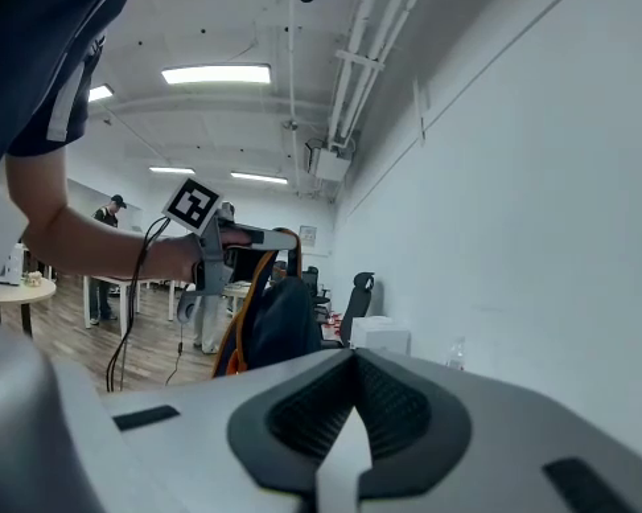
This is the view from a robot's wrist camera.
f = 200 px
Question: Quick one: depth of pixel 237,154? In metres, please. Return JSON.
Answer: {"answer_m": 3.97}

Question: More than 7.1 m between the camera and pixel 219,132? Return JSON.
Answer: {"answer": false}

Question: Can you tell how far pixel 400,160 is from the camera? In metres, please. Return JSON.
Answer: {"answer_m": 1.45}

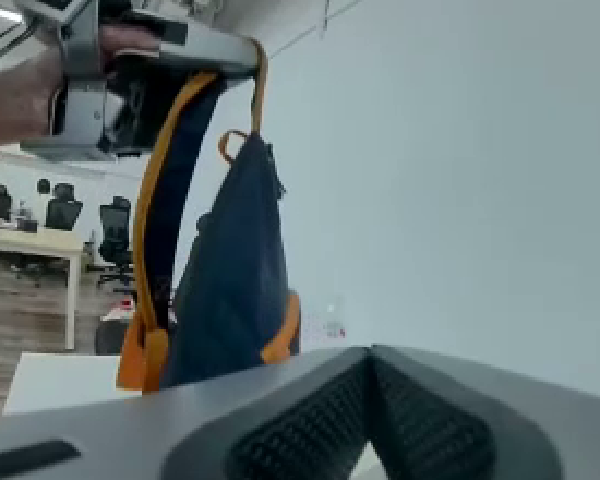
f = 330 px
Question: Quick one: depth of pixel 289,212? In metres, please. Return JSON.
Answer: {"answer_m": 1.48}

Question: More than 2 m between the camera and pixel 306,262? Return JSON.
Answer: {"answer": false}

Question: Can you tell how far pixel 147,238 is from the camera? In metres, please. Return JSON.
Answer: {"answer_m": 0.24}

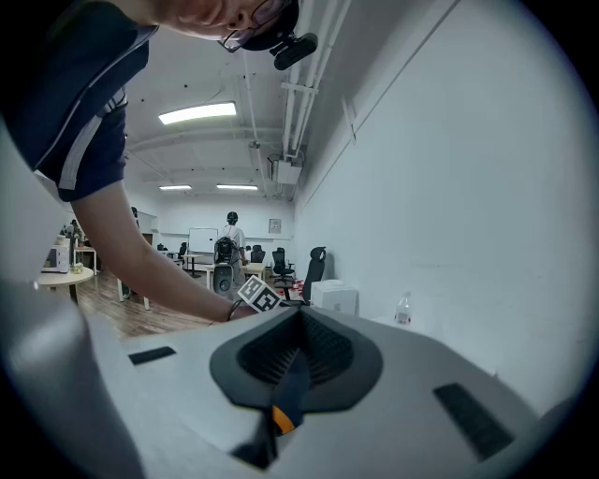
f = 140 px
Question: Quick one: depth of pixel 367,225? In metres, please. Return JSON.
Answer: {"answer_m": 0.93}

Question: More than 1.8 m between the camera and pixel 182,219? Return JSON.
Answer: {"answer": true}

Question: Can you tell how far pixel 210,156 is from the camera? In metres, please. Return JSON.
Answer: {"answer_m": 3.00}

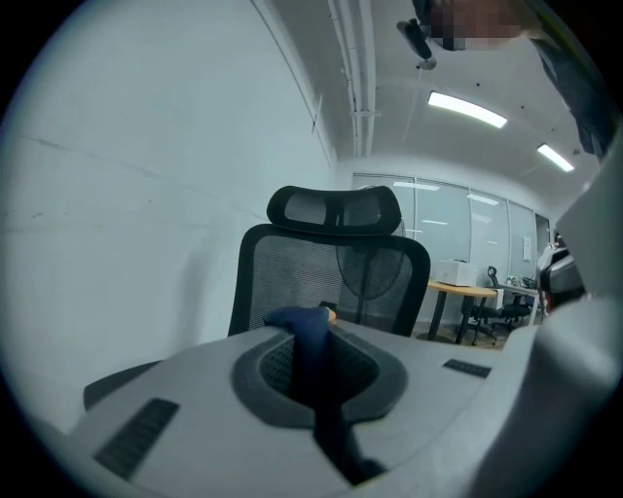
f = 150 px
Question: Quick one: depth of pixel 248,137? In metres, please. Return JSON.
Answer: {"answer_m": 0.50}

Question: More than 1 m between the camera and pixel 244,137? Return JSON.
Answer: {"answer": false}

Question: Can you tell how far pixel 249,208 is from the camera? In metres, please. Return JSON.
Answer: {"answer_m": 0.60}

